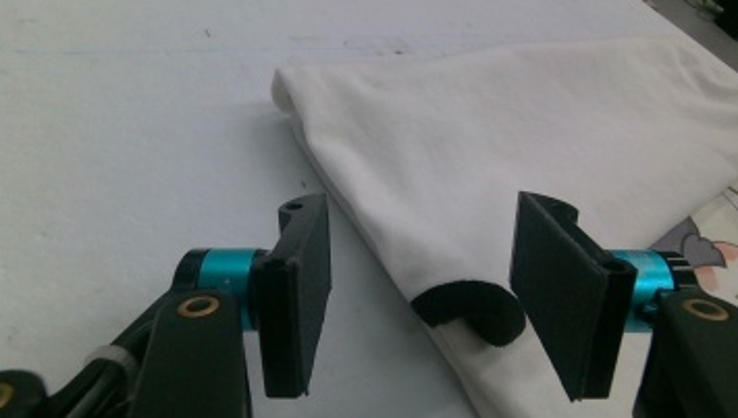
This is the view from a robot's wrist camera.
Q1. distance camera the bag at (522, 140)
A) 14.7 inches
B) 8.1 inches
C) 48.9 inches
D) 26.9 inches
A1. B

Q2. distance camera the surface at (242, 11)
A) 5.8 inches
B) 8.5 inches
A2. B

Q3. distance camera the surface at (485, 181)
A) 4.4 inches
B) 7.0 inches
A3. B

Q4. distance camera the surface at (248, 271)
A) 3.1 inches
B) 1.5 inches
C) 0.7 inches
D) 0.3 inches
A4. A

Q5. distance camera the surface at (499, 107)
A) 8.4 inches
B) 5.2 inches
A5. A

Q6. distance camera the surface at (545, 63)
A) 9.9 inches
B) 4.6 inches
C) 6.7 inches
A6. A

